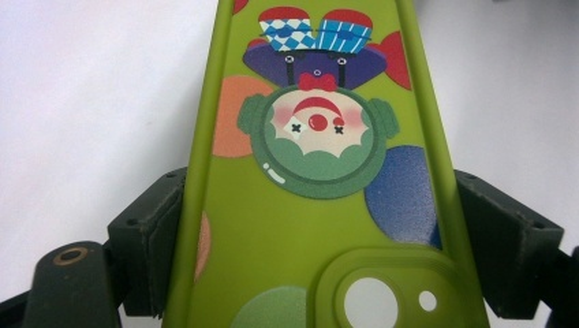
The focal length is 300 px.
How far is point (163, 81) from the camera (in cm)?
18.7
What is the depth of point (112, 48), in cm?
19.4
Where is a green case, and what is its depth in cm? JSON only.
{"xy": [322, 238], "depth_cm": 6.9}
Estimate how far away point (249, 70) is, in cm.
8.7
